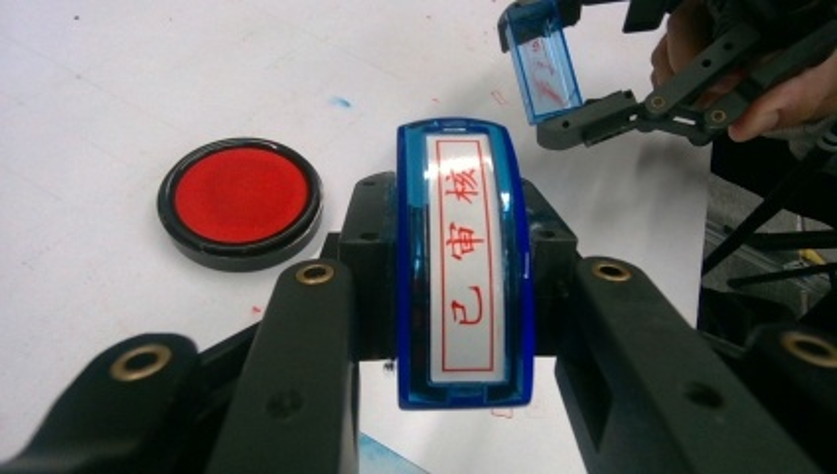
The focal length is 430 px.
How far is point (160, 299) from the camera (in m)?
0.168
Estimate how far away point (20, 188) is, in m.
0.183
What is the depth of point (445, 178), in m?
0.088
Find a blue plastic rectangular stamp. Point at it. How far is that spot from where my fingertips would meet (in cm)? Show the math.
Where the fingertips would meet: at (437, 218), depth ~ 10.8 cm
Blue plastic rectangular stamp: at (466, 316), depth ~ 8.0 cm
Forward = object depth - fingertip depth = 8.0 - 10.8 = -2.8 cm
Right of the fingertips ~ 0.4 cm
Down from the fingertips ~ 1.9 cm
Distance = sqrt(forward**2 + right**2 + down**2) = sqrt((-2.8)**2 + 0.4**2 + 1.9**2) = 3.4 cm
